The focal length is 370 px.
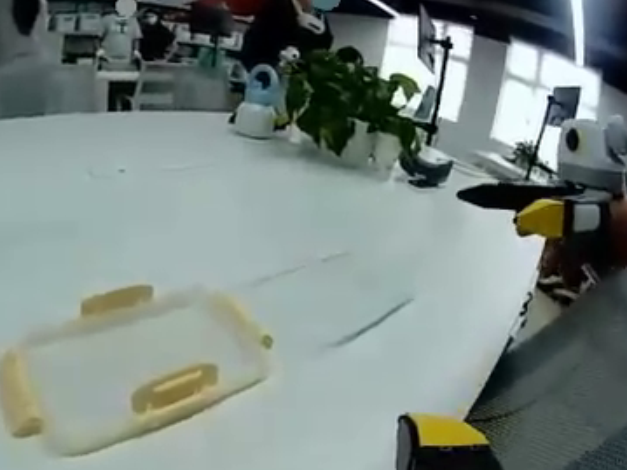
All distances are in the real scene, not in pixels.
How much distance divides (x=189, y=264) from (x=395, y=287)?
0.243m

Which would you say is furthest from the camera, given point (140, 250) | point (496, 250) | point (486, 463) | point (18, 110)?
point (18, 110)

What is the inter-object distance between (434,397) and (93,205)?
1.489ft

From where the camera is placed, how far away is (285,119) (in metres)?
1.066

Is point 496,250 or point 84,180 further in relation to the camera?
point 496,250

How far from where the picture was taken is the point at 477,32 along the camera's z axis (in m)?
4.966

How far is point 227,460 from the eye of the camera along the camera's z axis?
7.39 inches

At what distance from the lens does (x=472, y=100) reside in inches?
209.30

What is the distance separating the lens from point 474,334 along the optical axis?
392 mm

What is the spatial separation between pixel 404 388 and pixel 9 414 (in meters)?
0.294

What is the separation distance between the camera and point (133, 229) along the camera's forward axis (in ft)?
1.298

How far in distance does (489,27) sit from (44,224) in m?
6.489

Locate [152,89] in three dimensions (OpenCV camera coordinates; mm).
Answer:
(-1219, -1183, 2595)

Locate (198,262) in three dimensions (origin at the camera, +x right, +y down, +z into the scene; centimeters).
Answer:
(-12.0, 2.9, 37.2)

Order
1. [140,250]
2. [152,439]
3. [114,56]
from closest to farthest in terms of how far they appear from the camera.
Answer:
[152,439], [140,250], [114,56]

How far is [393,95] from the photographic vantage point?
2.848ft

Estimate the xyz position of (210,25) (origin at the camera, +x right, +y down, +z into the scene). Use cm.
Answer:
(-105.8, -249.2, 375.6)

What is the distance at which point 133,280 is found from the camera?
0.312 metres

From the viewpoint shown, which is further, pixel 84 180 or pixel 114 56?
pixel 114 56

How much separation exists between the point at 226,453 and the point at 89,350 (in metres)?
0.126

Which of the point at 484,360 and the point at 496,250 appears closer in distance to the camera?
the point at 484,360

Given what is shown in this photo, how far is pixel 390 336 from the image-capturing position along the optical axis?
350 millimetres

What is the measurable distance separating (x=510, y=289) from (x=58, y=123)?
1107mm
